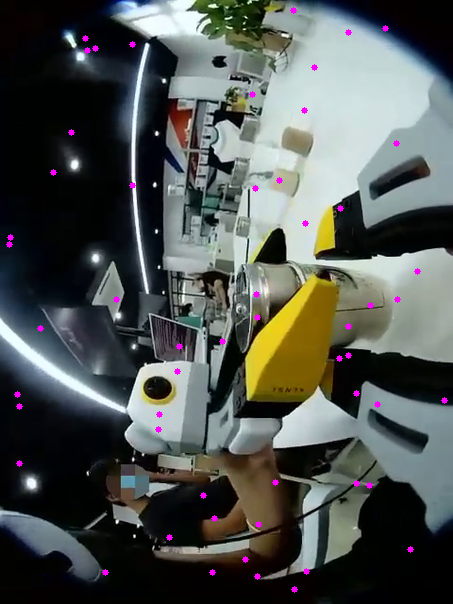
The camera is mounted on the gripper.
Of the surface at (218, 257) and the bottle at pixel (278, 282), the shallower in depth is the bottle at pixel (278, 282).
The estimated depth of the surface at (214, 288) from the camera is 8.4 feet.
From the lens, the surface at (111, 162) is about 8.0 feet away.
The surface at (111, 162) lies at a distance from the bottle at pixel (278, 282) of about 13.1 feet.
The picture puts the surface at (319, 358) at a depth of 0.2 feet.
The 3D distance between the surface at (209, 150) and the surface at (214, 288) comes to 5.8 feet.
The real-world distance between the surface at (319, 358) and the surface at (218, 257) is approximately 12.2 feet.
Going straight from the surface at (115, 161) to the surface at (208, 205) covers 6.9 feet.
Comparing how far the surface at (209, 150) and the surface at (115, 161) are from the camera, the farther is the surface at (115, 161).
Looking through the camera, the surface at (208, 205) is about 12.0 feet away.
